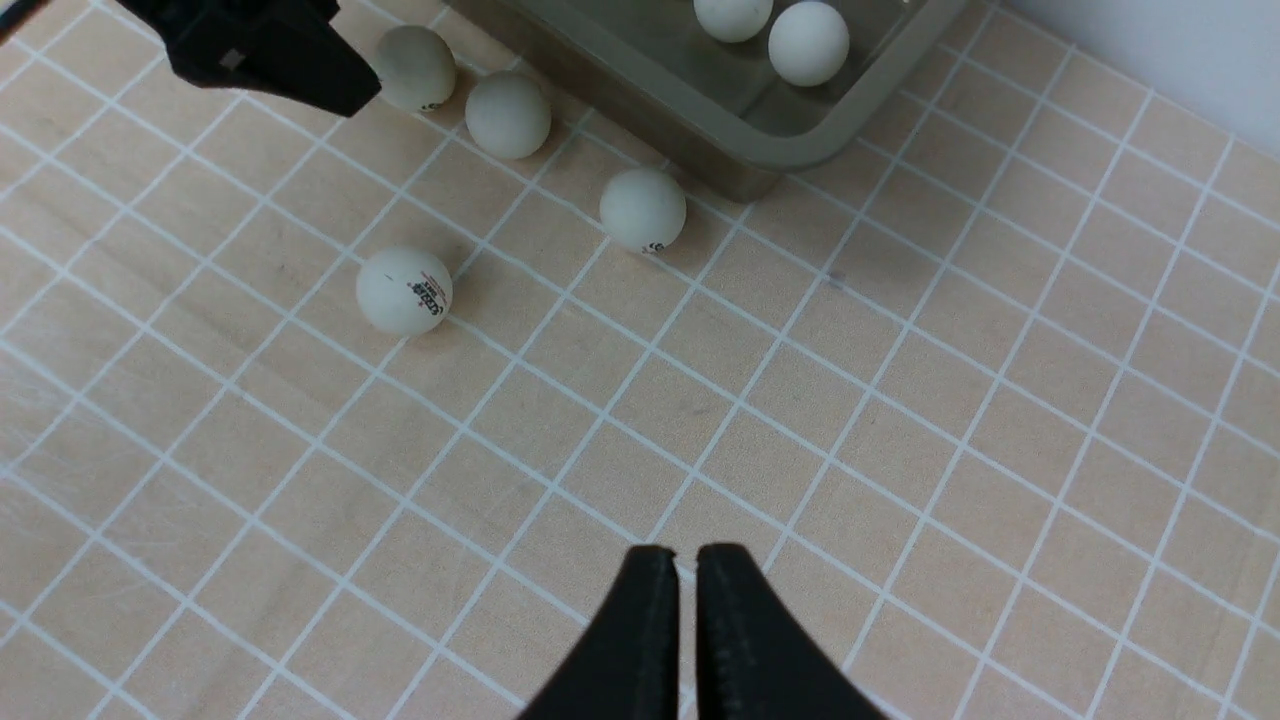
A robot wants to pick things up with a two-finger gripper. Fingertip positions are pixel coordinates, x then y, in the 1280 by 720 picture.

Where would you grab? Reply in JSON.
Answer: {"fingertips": [[344, 329], [475, 280]]}

